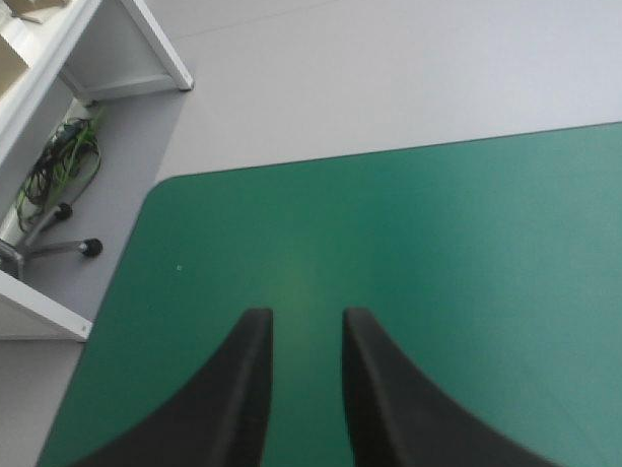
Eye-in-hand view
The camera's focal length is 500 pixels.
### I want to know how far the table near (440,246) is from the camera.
42.4 cm

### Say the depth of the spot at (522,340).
36.0 cm

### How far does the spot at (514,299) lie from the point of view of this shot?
37.9 cm

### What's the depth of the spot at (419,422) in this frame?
7.3 cm

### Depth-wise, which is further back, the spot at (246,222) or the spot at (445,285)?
the spot at (246,222)

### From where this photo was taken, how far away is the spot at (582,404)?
32.7 cm

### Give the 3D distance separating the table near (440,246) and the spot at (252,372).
35.5 cm

